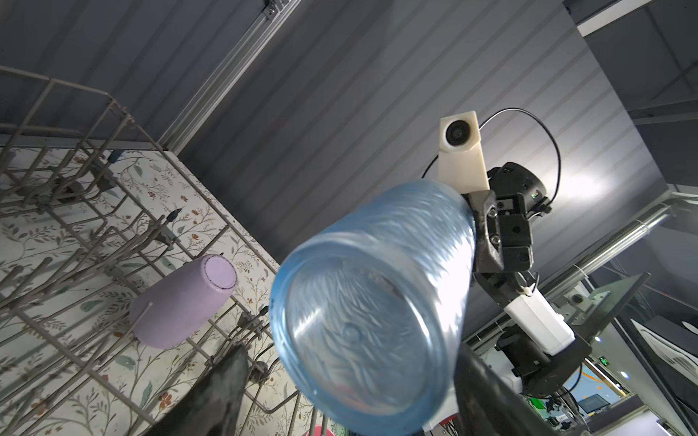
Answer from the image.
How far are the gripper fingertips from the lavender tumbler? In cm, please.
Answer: 25.5
